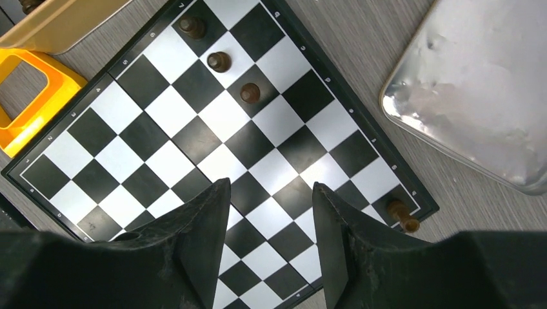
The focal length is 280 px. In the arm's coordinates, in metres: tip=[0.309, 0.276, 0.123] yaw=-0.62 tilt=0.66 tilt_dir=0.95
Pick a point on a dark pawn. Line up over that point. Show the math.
Dark pawn: at (190, 24)
Going straight down, the gripper lands at: (271, 151)
Gap right in the image ≈ -0.056 m
Gap up in the image ≈ 0.096 m
Image right, in the arm's axes = (cos(yaw), sin(yaw)) = (cos(-0.62), sin(-0.62)) = (0.814, -0.581)
Image up, in the arm's axes = (-sin(yaw), cos(yaw)) = (0.581, 0.814)
Move = gap right · image right + gap up · image up = -0.056 · (0.814, -0.581) + 0.096 · (0.581, 0.814) = (0.010, 0.111) m
Target = tip + move = (0.309, 0.276) + (0.010, 0.111) = (0.319, 0.387) m
Distance to move = √(0.010² + 0.111²) = 0.111 m
Lined up already (within 0.02 m)? 0.111 ≥ 0.02, so no
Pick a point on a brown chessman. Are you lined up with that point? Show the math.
Brown chessman: at (397, 209)
Going straight down, the gripper lands at: (271, 151)
Gap right in the image ≈ 0.109 m
Gap up in the image ≈ -0.049 m
Image right, in the arm's axes = (cos(yaw), sin(yaw)) = (cos(-0.62), sin(-0.62)) = (0.814, -0.581)
Image up, in the arm's axes = (-sin(yaw), cos(yaw)) = (0.581, 0.814)
Move = gap right · image right + gap up · image up = 0.109 · (0.814, -0.581) + (-0.049) · (0.581, 0.814) = (0.060, -0.103) m
Target = tip + move = (0.309, 0.276) + (0.060, -0.103) = (0.369, 0.173) m
Distance to move = √(0.060² + (-0.103)²) = 0.119 m
Lined up (within 0.02 m)? 0.119 ≥ 0.02, so no
